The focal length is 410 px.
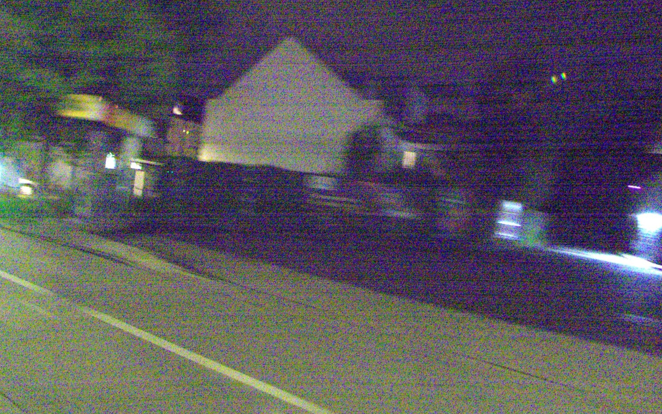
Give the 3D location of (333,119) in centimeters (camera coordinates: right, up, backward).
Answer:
(8, 386, -1898)

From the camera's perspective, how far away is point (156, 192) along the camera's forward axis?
41.0 ft

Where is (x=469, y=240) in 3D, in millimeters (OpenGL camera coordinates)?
(5128, -1181, -15719)

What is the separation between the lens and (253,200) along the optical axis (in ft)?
41.4

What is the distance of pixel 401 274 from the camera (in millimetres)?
8592

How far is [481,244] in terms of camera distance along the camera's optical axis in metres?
16.0

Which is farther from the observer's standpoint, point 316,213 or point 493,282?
point 316,213

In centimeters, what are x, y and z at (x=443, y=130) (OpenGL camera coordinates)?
(551, 366, -2083)

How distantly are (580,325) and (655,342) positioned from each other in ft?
2.79

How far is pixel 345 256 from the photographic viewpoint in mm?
9761

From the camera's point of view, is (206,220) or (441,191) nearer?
(206,220)

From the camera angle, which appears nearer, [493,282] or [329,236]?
[493,282]

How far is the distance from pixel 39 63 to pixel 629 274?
17.8 m

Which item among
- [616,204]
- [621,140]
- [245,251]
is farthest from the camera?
[616,204]

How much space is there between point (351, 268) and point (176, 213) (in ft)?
21.5

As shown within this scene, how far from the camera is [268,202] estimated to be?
12.7 m

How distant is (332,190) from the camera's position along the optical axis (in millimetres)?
12908

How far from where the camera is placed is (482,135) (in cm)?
2587

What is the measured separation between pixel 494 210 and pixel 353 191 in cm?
709

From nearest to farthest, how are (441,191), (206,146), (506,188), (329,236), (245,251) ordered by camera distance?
(245,251), (329,236), (441,191), (206,146), (506,188)

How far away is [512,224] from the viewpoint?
16.4 m

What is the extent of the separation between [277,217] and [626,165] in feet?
109

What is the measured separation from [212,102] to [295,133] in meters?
5.89
